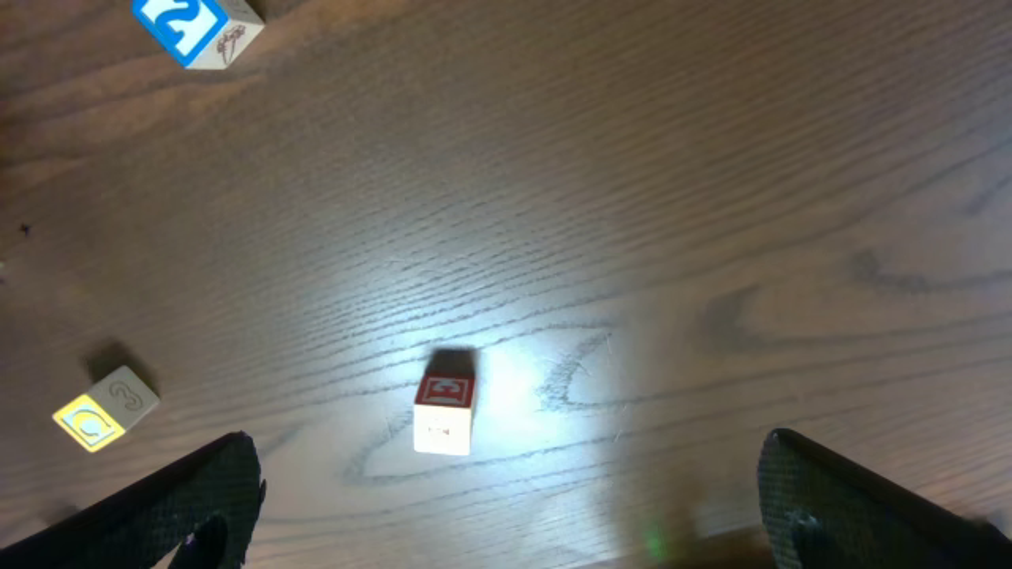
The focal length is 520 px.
(1) Which is nearer the left edge of the frame, the block at (x=445, y=400) or the cube at (x=100, y=416)?
Solution: The cube.
(2) If a finger tracing straight across the picture must touch the block at (x=445, y=400) before the cube at (x=100, y=416), does it start from the right or left?
Solution: Right.
